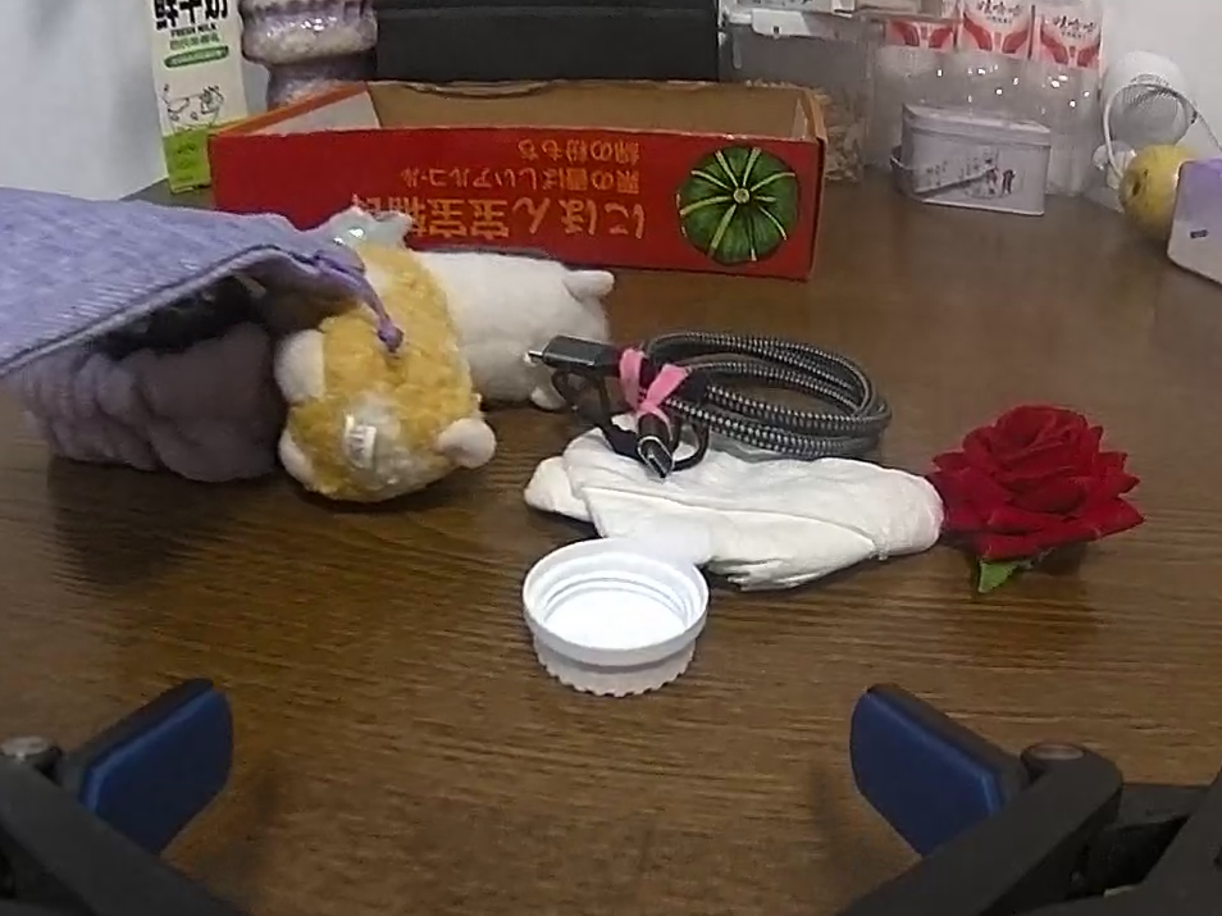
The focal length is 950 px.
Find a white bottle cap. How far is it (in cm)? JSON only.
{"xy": [616, 614], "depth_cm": 20.6}
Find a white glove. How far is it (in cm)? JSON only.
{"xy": [751, 522], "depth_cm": 23.6}
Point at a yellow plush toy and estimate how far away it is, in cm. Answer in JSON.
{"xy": [382, 423], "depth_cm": 24.8}
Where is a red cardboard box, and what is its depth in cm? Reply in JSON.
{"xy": [630, 174], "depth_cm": 44.3}
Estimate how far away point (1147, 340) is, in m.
0.39
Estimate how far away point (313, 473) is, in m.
0.26
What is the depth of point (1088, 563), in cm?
23.8
